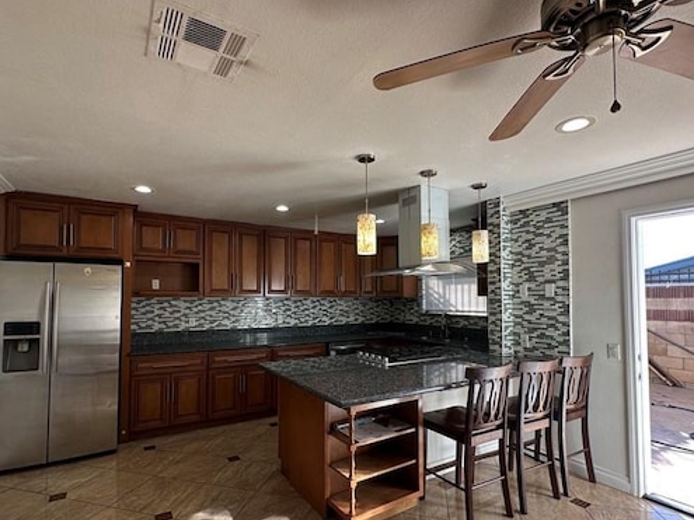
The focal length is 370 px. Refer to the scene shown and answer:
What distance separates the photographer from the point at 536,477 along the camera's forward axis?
9.03 feet

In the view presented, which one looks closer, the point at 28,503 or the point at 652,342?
the point at 28,503

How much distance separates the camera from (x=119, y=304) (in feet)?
10.3

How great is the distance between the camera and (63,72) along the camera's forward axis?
4.69 feet

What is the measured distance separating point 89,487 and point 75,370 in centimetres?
93

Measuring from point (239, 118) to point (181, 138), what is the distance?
0.45 metres

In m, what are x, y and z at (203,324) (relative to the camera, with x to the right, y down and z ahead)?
(-1.76, 0.79, 4.34)

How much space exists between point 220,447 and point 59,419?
132cm

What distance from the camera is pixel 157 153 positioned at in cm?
226

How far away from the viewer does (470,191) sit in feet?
10.8

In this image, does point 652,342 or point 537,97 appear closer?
point 537,97

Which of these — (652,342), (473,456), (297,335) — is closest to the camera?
(473,456)

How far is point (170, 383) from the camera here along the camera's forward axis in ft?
11.4

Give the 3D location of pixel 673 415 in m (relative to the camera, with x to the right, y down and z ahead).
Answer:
(3.60, 1.74, 4.19)

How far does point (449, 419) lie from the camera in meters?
2.40

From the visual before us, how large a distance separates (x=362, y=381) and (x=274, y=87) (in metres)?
1.66

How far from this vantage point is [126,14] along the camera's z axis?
45.9 inches

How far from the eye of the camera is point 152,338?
13.0 feet

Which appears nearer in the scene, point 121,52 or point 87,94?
point 121,52

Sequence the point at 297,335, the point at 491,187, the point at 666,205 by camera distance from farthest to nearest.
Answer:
the point at 297,335, the point at 491,187, the point at 666,205

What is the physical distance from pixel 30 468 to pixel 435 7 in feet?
13.0

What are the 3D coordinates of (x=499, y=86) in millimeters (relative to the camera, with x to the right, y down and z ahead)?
(625, -713, 1630)

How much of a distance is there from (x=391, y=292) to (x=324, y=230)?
1269 mm
